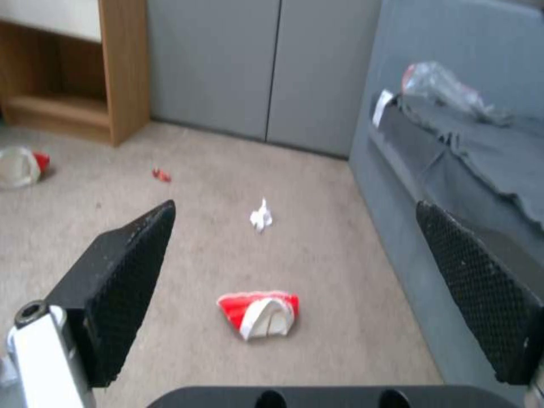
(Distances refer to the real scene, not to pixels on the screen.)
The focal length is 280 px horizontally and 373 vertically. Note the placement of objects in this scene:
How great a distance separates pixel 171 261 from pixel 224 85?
0.757 metres

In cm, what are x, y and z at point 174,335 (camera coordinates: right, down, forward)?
(-17.1, 16.8, 47.2)

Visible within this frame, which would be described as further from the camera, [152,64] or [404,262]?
[152,64]

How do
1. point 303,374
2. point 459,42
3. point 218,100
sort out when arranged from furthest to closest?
point 218,100 → point 459,42 → point 303,374

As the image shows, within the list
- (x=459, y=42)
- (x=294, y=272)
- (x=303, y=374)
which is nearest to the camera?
(x=303, y=374)

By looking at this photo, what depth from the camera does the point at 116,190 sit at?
2.573 feet

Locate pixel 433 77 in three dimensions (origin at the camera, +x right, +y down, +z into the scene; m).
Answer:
(0.483, -0.289, 0.837)

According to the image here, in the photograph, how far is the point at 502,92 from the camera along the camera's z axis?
93.1 cm

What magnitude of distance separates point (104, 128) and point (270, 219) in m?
0.688

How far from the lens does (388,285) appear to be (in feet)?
2.169

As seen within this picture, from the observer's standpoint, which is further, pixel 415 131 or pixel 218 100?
pixel 218 100

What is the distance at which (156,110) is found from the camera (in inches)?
49.37

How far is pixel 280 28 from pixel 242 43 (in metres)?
0.160

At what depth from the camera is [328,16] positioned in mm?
1062

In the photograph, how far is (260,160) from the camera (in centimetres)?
108.8

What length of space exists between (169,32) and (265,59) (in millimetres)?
400

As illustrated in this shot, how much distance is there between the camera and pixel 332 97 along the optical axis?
117.1 centimetres

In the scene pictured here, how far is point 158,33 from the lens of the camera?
1.131 m

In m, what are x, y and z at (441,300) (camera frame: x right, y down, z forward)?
(0.319, 0.138, 0.529)

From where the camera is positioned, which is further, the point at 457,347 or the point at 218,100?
the point at 218,100

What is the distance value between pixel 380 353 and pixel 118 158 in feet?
2.931

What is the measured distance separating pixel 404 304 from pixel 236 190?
20.82 inches

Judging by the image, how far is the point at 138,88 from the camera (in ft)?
3.677
